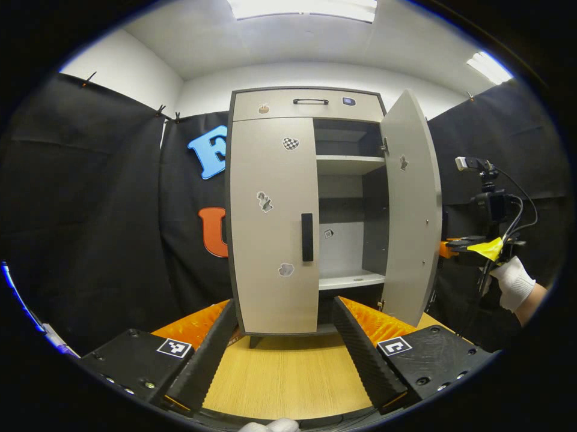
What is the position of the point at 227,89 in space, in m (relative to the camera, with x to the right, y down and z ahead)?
(-0.547, -1.308, 1.317)

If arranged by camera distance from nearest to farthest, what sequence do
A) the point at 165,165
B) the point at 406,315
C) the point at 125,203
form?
the point at 406,315, the point at 125,203, the point at 165,165

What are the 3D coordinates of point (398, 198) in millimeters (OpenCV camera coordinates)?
(302, -57, 468)

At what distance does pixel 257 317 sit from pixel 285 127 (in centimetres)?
66.8

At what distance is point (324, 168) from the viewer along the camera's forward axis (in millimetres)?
664

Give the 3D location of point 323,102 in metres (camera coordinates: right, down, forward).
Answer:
(0.113, -0.416, 0.511)

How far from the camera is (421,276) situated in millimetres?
336

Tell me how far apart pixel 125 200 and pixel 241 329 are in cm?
81.5

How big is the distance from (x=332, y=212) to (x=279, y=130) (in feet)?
1.490

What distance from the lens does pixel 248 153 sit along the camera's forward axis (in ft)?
1.659

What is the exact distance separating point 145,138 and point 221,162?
48.8 centimetres

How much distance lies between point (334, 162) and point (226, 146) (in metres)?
0.330

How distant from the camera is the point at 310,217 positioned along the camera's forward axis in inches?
19.25

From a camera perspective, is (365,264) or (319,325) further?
(365,264)

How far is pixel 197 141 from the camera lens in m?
0.959

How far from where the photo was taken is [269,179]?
0.507 m

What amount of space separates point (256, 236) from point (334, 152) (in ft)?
1.799

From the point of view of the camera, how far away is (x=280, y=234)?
0.512 m

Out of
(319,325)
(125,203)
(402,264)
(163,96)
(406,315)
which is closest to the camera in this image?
(406,315)

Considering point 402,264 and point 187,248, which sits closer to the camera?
point 402,264

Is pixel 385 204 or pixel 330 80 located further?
pixel 330 80

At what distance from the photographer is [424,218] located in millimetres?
344

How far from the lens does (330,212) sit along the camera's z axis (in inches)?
31.86
